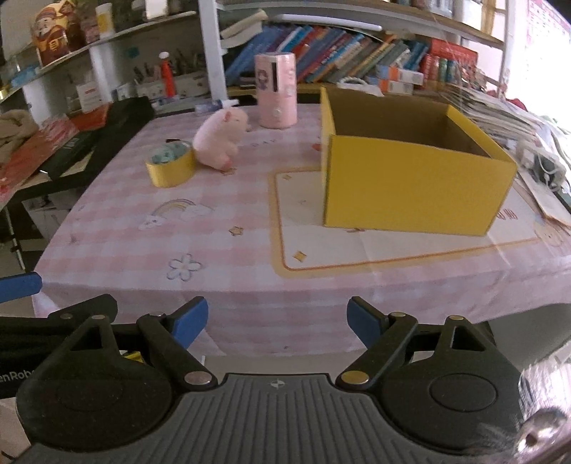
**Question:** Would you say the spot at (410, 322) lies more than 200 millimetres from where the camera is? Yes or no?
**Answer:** no

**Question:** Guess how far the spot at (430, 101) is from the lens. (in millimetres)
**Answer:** about 367 millimetres

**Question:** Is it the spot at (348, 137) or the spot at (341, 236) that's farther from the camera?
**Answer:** the spot at (341, 236)

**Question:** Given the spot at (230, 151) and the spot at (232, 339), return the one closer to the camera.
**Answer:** the spot at (232, 339)

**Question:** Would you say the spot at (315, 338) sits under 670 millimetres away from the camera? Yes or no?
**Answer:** yes

